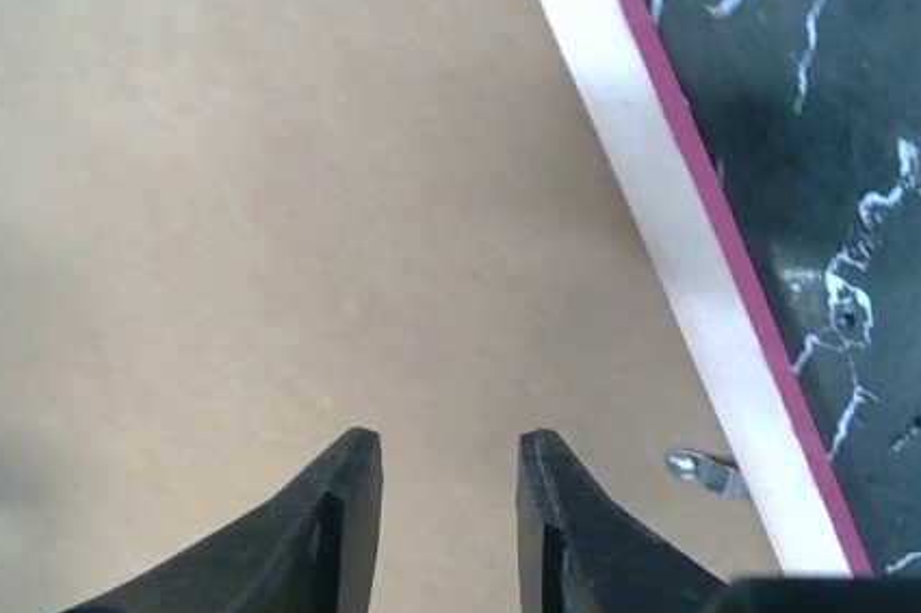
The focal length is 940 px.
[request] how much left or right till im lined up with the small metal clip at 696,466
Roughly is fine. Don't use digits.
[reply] Right: six centimetres
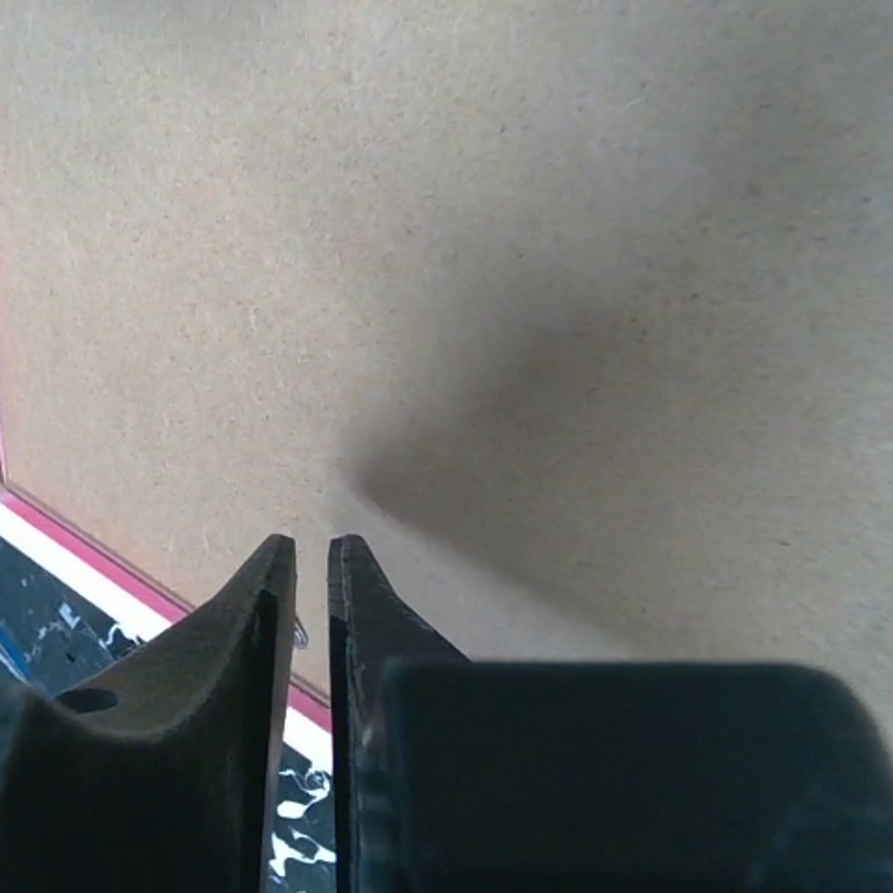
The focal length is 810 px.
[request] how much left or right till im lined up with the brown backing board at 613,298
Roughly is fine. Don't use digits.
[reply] Right: five centimetres
